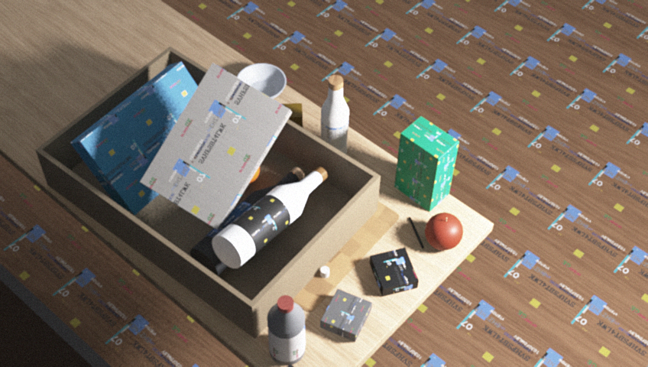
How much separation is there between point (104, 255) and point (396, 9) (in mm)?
1569

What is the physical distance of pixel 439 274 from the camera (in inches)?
76.62

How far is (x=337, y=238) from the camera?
1.93 m

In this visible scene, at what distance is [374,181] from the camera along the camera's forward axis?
1.94 meters

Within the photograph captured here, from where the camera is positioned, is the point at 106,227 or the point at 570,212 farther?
the point at 570,212

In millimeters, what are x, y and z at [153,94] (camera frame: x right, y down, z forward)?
(-361, -189, 2013)

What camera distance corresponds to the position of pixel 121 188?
6.441 feet

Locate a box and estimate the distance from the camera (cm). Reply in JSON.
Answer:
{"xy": [425, 164], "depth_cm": 194.4}

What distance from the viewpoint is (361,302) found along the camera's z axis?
1.87m

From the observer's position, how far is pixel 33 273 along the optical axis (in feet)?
9.97

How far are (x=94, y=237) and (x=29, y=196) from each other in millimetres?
298

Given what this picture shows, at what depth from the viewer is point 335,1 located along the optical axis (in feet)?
12.65

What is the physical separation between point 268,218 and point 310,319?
0.22 m

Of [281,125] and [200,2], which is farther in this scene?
[200,2]

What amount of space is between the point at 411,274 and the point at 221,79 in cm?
54.3

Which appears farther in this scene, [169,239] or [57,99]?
[57,99]

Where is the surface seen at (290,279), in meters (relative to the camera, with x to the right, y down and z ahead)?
(-0.064, 0.186, 1.839)

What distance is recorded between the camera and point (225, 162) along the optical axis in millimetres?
1862
